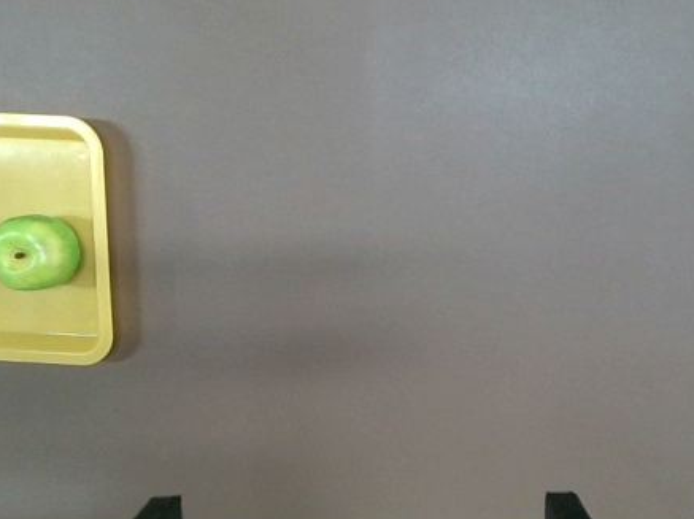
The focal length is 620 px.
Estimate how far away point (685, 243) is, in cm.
64.1
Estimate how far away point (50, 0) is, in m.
0.621
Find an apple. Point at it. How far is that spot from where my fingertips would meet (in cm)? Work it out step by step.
Where the fingertips would meet: pixel (365, 505), depth ≈ 16.4 cm
Apple: pixel (32, 251), depth ≈ 61.1 cm
Forward = object depth - fingertip depth = 61.1 - 16.4 = 44.7 cm
Right of the fingertips ≈ -36.3 cm
Down from the fingertips ≈ -9.0 cm
Straight-line distance = √(forward² + right² + down²) = √(44.7² + (-36.3)² + (-9.0)²) = 58.3 cm
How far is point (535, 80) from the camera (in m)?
0.614
